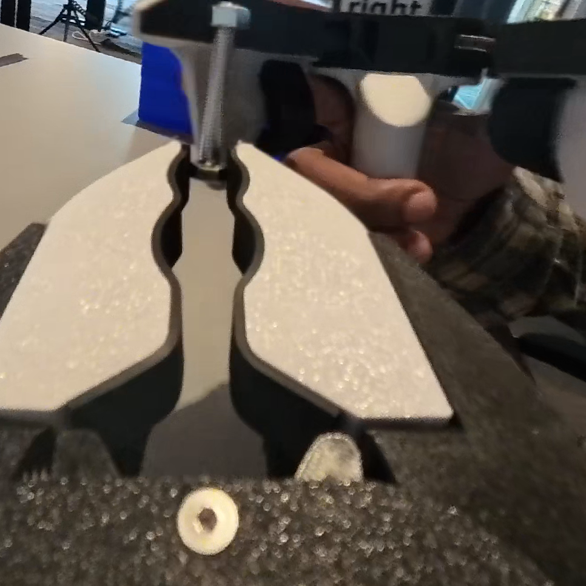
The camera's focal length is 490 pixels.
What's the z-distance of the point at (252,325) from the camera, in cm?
7.8 cm from the camera.

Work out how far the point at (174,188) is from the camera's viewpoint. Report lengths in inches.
Somewhere near 4.0 in.

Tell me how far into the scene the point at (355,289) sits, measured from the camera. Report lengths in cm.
Somewhere near 8.7 cm.

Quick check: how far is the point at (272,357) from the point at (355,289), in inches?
Straight line: 0.8 in.

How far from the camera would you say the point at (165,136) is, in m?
It's 0.507 m away.

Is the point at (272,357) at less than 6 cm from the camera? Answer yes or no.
no

